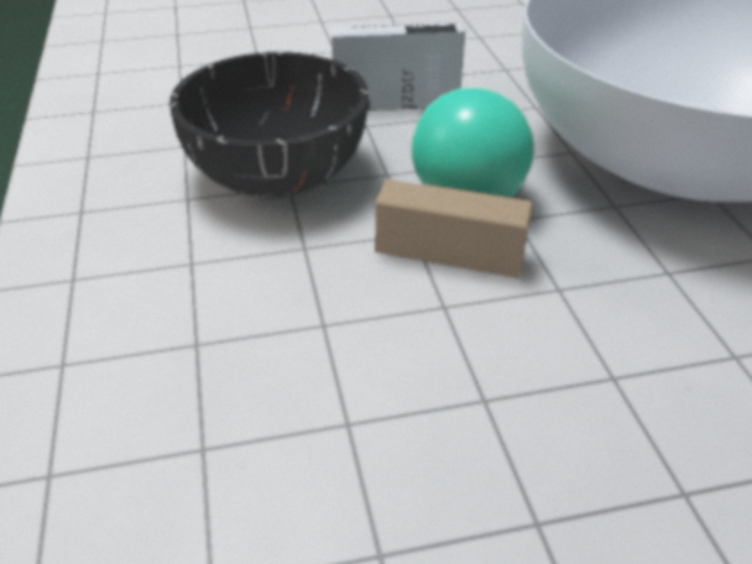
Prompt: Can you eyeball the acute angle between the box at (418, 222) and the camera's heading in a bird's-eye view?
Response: 75 degrees

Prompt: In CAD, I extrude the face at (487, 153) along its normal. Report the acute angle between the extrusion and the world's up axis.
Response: 62 degrees

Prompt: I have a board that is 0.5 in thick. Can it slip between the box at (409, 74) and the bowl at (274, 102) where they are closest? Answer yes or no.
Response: Yes

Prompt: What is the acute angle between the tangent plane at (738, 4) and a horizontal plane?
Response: 78 degrees

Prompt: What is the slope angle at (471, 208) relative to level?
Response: 2 degrees

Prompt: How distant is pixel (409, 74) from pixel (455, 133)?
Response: 4.4 in

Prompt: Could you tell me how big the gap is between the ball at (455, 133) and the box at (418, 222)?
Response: 0.2 in

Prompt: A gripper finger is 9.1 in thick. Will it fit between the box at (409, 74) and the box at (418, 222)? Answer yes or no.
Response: No

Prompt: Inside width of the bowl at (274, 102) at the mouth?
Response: 3.4 in

